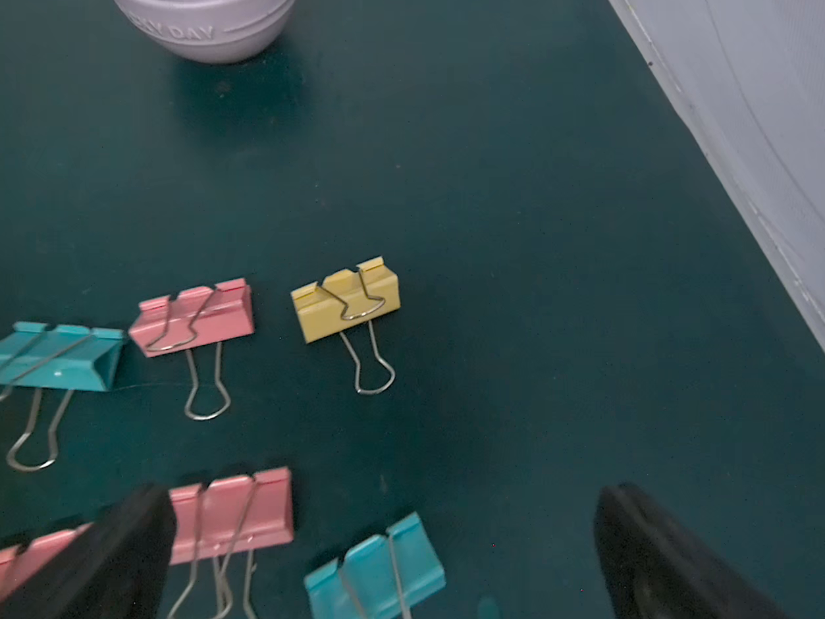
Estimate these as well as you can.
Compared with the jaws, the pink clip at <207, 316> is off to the left.
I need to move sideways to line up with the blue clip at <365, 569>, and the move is 0.5cm to the left.
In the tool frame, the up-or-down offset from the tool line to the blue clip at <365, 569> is 9.6cm down.
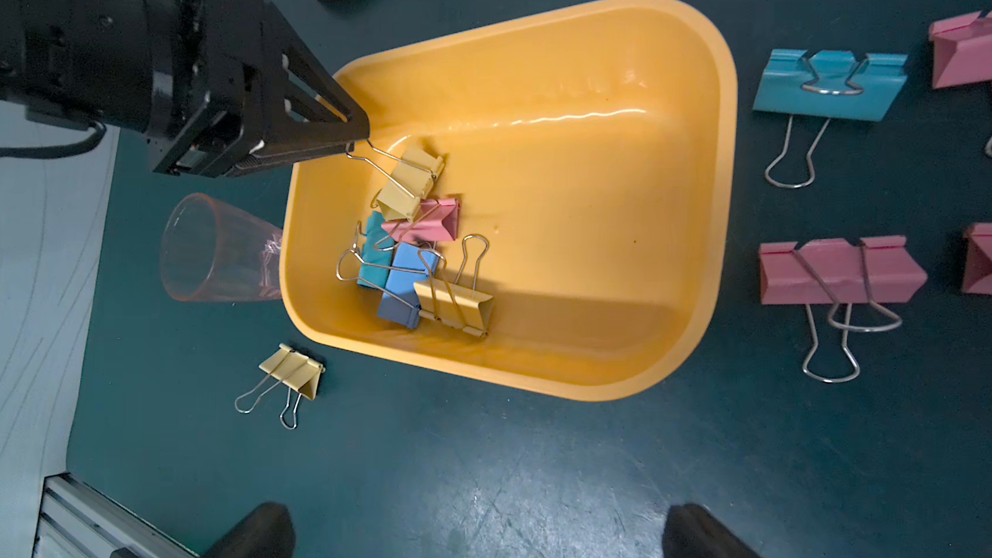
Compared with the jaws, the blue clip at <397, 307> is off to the left.
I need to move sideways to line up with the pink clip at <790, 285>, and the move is 14.1cm to the right.
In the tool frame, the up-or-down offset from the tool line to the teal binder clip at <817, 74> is 9.6cm up.
